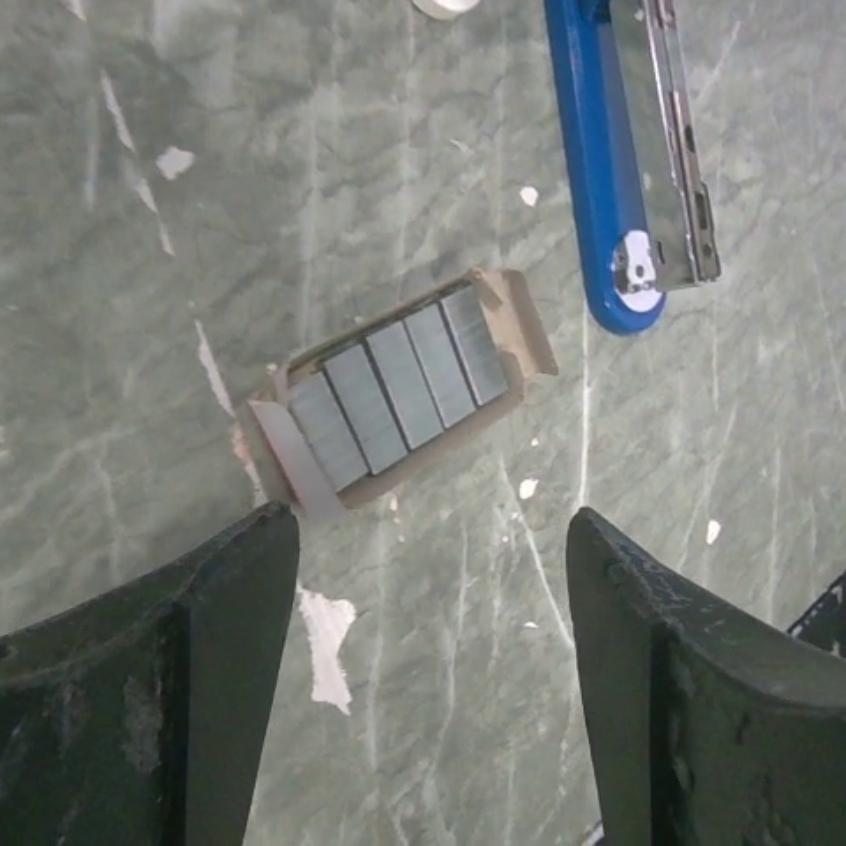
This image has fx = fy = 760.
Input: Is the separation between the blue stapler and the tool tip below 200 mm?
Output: Yes.
